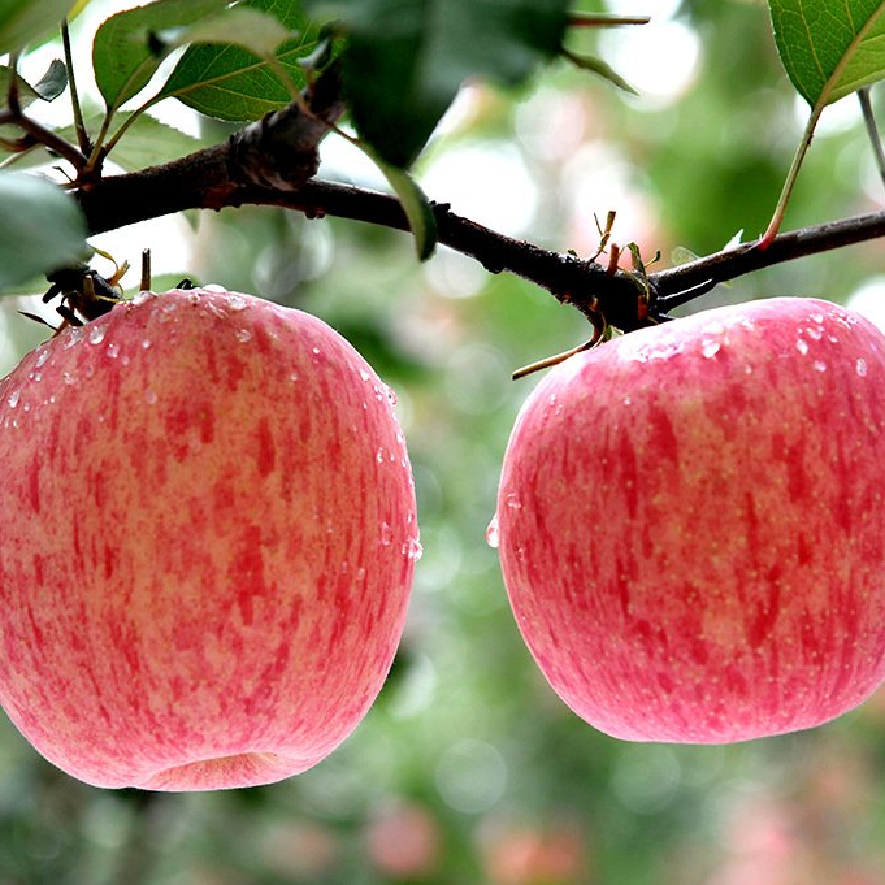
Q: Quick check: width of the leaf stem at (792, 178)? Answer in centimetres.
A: Probably around 0.2 centimetres.
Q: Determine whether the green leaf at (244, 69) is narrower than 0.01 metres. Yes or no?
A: no
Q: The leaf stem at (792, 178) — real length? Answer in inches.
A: It's about 1.1 inches long.
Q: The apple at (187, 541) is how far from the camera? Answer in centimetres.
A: The camera is 30.5 centimetres from the apple at (187, 541).
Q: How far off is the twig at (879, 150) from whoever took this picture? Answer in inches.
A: It's 14.7 inches away.
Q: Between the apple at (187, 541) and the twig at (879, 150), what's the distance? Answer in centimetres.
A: My estimate is 16.3 centimetres.
